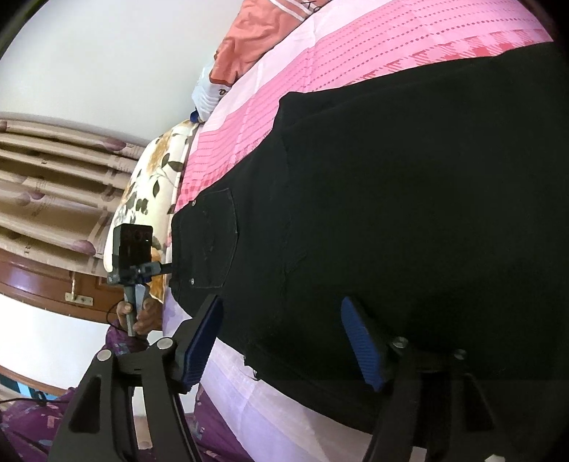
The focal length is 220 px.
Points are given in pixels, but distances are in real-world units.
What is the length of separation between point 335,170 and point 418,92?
0.076 meters

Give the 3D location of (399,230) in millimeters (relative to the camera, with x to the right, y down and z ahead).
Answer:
(57, -1, 100)

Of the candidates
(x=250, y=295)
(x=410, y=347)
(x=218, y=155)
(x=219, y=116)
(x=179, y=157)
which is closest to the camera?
(x=410, y=347)

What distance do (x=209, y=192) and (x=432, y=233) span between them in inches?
10.07

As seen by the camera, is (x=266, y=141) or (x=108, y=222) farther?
(x=108, y=222)

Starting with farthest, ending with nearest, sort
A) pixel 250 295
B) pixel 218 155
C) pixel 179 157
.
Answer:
1. pixel 179 157
2. pixel 218 155
3. pixel 250 295

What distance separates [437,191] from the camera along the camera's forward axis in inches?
3.40

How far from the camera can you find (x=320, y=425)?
0.101m

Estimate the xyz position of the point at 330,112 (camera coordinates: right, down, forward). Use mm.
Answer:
(33, -86, 143)

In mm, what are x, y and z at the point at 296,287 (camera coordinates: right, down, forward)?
(8, 38, 146)

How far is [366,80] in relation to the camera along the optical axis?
0.134 m

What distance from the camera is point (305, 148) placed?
161 mm

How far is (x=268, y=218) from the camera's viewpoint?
18.3 centimetres

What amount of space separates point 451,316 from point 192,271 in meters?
0.304

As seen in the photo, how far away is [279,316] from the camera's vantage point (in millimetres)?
153

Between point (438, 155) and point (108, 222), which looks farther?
point (108, 222)

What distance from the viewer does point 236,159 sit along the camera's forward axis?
0.329m

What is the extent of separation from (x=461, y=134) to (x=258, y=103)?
318mm

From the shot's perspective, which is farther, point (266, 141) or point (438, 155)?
point (266, 141)

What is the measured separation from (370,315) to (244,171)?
0.183 m

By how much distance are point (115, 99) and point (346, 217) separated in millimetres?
1089

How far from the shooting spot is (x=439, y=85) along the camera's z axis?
83 mm

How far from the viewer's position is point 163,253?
0.617 m
